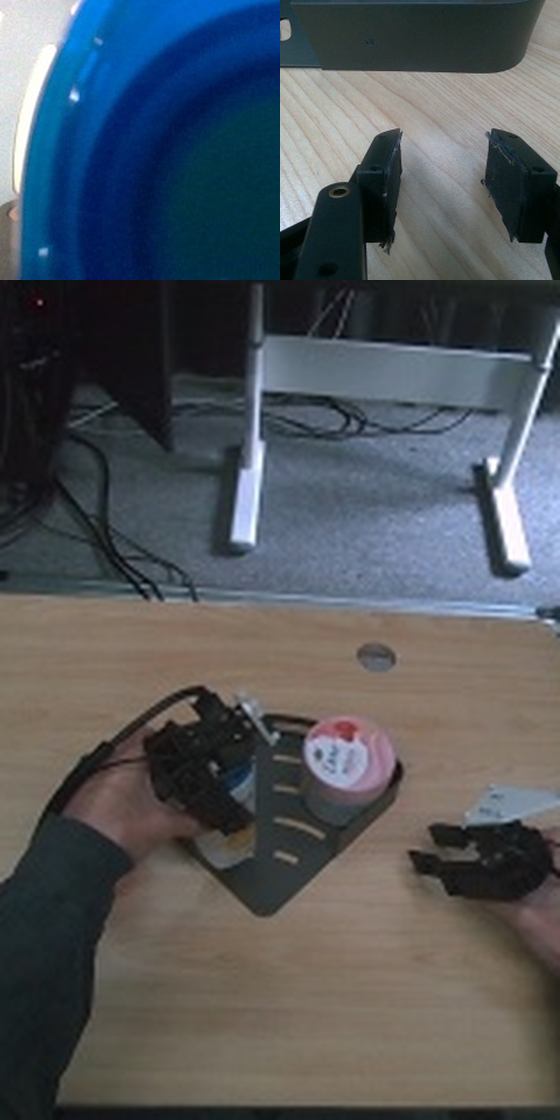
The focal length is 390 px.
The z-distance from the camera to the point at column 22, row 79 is 22.4 cm.
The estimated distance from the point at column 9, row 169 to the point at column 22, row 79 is 5.2 cm.
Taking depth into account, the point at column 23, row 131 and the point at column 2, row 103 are 2.1 cm apart.
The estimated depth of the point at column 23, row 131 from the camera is 22.1 cm.
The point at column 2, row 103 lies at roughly 22.3 cm from the camera.
